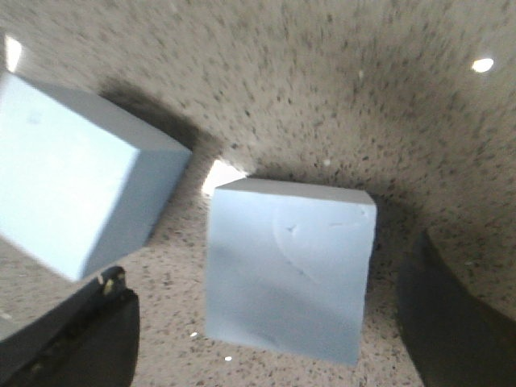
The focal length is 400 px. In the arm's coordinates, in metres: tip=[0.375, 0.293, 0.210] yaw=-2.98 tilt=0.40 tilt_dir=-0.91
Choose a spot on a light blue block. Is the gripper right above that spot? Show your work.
Light blue block: pixel (291, 243)
Where the gripper would land: (280, 271)
Gap right in the image ≈ 0.004 m
Gap up in the image ≈ 0.011 m
Image right, in the arm's axes = (cos(yaw), sin(yaw)) = (cos(-2.98), sin(-2.98)) = (-0.987, -0.161)
Image up, in the arm's axes = (-sin(yaw), cos(yaw)) = (0.161, -0.987)
Move = gap right × image right + gap up × image up = 0.004 × (-0.987, -0.161) + 0.011 × (0.161, -0.987) = (-0.002, -0.012) m
Goal = tip + move = (0.375, 0.293) + (-0.002, -0.012) = (0.373, 0.281) m
Distance to move = √((-0.002)² + (-0.012)²) = 0.012 m
Lined up (within 0.02 m)? 0.012 < 0.02, so yes
